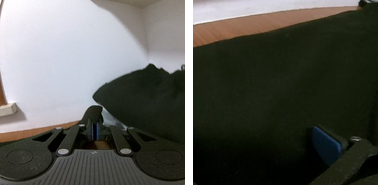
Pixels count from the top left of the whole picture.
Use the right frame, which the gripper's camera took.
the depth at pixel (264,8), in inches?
15.8 in
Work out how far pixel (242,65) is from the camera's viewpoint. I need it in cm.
22.3 cm
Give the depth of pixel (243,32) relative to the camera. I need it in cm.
32.3 cm
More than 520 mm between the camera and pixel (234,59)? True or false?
false
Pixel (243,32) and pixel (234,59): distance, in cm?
11.0 cm
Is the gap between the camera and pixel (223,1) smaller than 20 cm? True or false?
false
